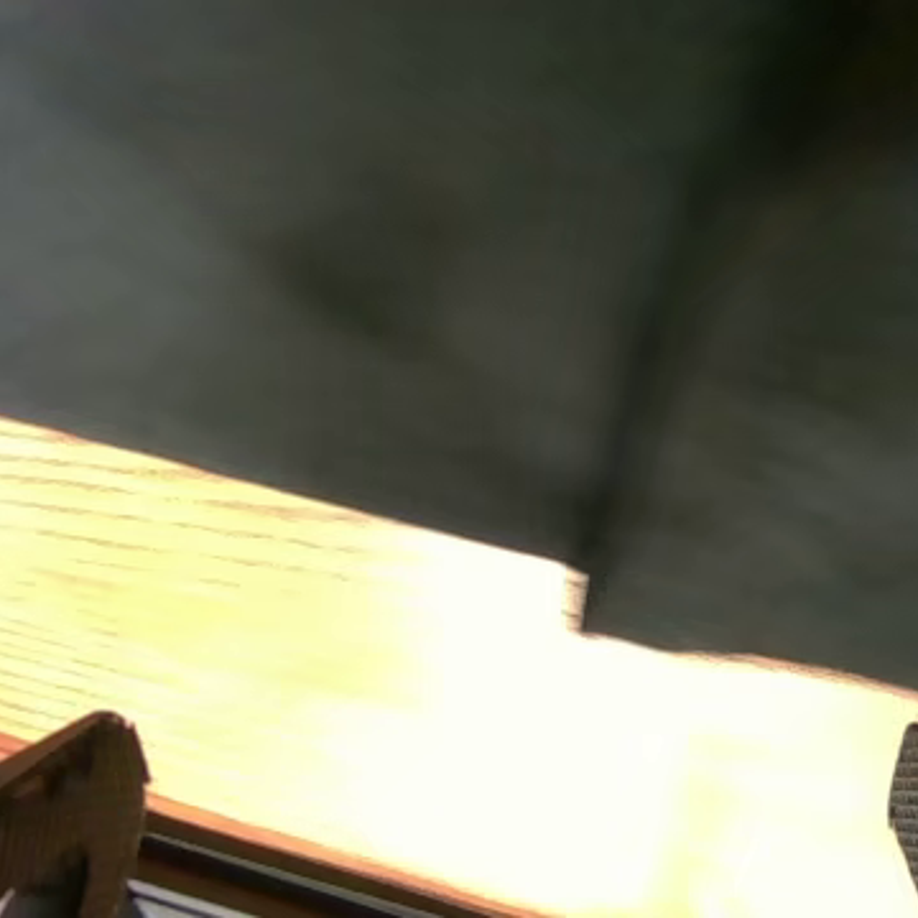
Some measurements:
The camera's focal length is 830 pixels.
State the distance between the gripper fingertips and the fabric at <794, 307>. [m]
~0.065 meters
